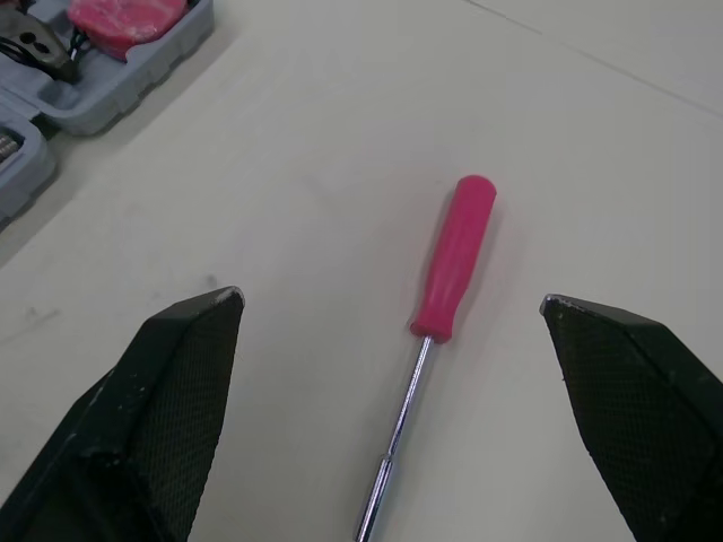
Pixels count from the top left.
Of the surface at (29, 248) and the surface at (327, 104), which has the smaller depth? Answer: The surface at (29, 248)
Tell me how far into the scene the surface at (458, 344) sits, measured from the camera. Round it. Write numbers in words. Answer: Twenty centimetres
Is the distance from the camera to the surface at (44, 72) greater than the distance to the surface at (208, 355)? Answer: Yes
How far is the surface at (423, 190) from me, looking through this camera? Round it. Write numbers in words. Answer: Twenty-three centimetres
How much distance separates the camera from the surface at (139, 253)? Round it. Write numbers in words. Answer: Twenty-one centimetres
